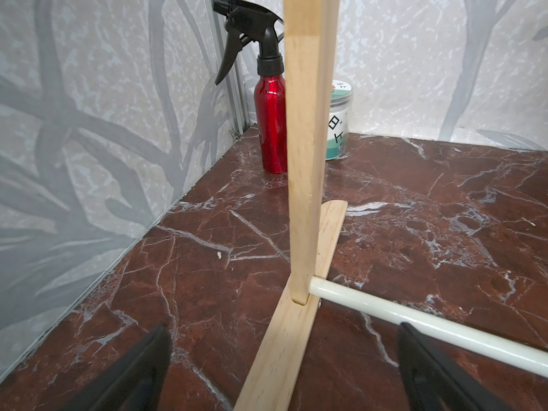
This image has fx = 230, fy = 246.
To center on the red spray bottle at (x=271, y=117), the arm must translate left.
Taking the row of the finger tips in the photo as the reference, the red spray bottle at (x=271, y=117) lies above it.
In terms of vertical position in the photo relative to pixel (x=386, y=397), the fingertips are further up.
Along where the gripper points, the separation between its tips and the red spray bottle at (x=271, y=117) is 0.240 metres.
